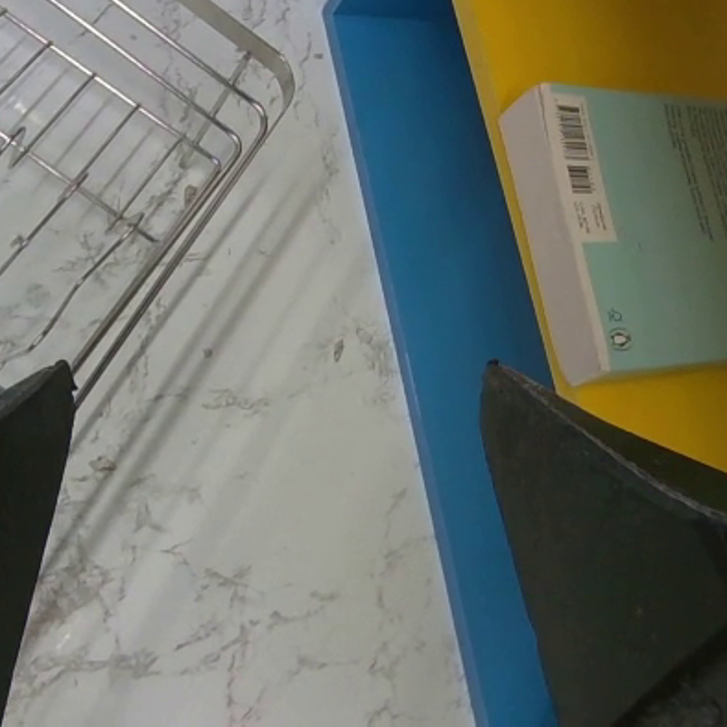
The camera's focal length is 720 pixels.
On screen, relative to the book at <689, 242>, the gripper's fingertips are lower.
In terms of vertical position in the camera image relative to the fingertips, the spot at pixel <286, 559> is further down.
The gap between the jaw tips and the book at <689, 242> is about 25.7 centimeters.
